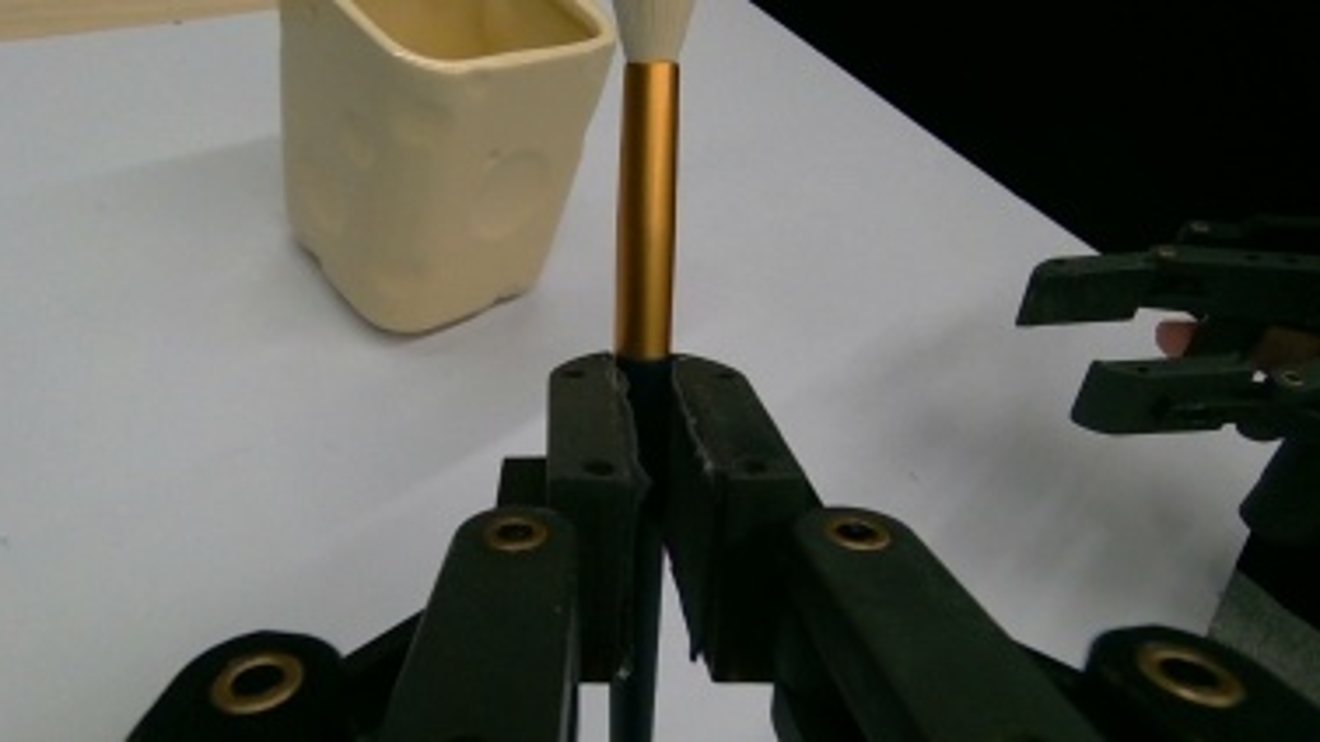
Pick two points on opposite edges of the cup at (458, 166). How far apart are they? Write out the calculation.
Real span ≈ 10.0 cm
Endpoints: (285, 166), (575, 166)
Apparent span = 575 - 285 = 290 px
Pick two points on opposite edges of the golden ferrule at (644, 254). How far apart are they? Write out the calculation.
Real span ≈ 3.8 cm
Endpoints: (642, 359), (650, 65)
Apparent span = √((650 - 642)² + (359 - 65)²) = 294 px
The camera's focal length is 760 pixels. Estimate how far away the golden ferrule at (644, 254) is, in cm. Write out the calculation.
Distance = focal length × real span / apparent span = 760 × 3.8 / 294 = 9.8 cm
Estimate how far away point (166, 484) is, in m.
0.224
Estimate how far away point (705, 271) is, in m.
0.356
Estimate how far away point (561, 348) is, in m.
0.301
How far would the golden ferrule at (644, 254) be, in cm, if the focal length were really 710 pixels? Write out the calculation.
Distance = focal length × real span / apparent span = 710 × 3.8 / 294 = 9.2 cm
